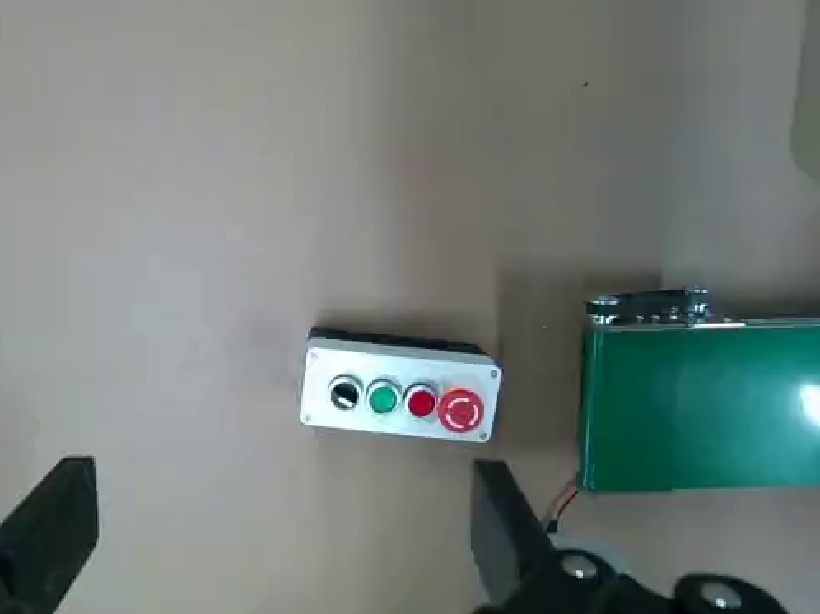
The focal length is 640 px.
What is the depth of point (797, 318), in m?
0.566
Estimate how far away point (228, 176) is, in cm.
59.1
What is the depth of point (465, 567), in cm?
65.9
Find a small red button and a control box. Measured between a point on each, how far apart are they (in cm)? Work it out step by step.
Small red button: pixel (460, 410), depth: about 54.1 cm
Control box: pixel (364, 381), depth: about 55.4 cm
Offset across the image: about 8.3 cm
Depth offset = 55.4 - 54.1 = 1.3 cm
Straight-line distance = sqrt(offset across the image^2 + depth offset^2) = sqrt(8.3^2 + 1.3^2) = 8.4 cm
